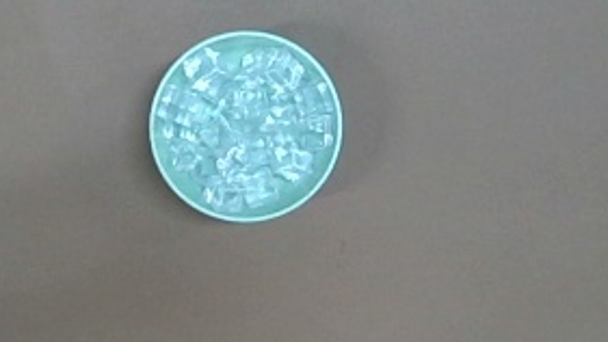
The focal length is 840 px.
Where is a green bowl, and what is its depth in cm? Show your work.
Location: (232, 44)
Edges: (150, 126), (342, 126)
Size in the image = 342 - 150 = 192 px
Physical size ~ 13.5 cm
Depth = focal length * physical size / size in the image = 840 * 13.5 / 192 = 59.1 cm
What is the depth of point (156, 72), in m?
0.630
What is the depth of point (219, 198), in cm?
60.3
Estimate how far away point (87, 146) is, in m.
0.641
